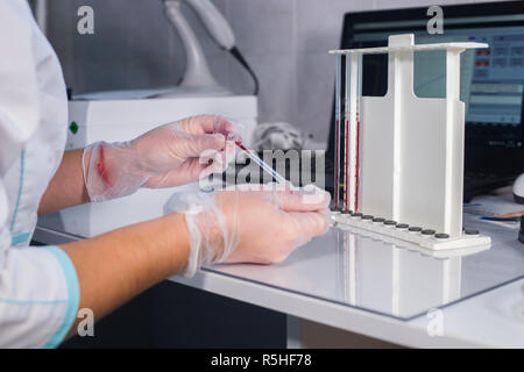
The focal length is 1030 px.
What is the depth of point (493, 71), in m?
1.286
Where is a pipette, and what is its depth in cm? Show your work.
Pixel: (262, 164)
Edges: (235, 141), (288, 183)
Span in the image = sqrt((288 - 235)^2 + (183 - 141)^2) = 68 px
Physical span: about 7.0 cm
Distance = focal length * physical span / span in the image = 1030 * 7.0 / 68 = 106.0 cm
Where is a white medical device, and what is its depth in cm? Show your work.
Pixel: (401, 150)
Edges: (389, 38), (415, 243)
Span in the image = sqrt((415 - 389)^2 + (243 - 38)^2) = 207 px
Physical span: about 21.3 cm
Distance = focal length * physical span / span in the image = 1030 * 21.3 / 207 = 106.0 cm
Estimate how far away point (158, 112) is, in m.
1.379
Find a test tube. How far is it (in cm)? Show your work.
Pixel: (338, 134)
Edges: (337, 208), (339, 55)
Span in the image = sqrt((339 - 337)^2 + (208 - 55)^2) = 153 px
Physical span: about 17.3 cm
Distance = focal length * physical span / span in the image = 1030 * 17.3 / 153 = 116.5 cm
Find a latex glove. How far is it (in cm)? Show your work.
Pixel: (249, 223)
Edges: (189, 230), (327, 215)
Span in the image = sqrt((327 - 189)^2 + (230 - 215)^2) = 139 px
Physical span: about 13.1 cm
Distance = focal length * physical span / span in the image = 1030 * 13.1 / 139 = 97.1 cm
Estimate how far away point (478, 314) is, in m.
0.860
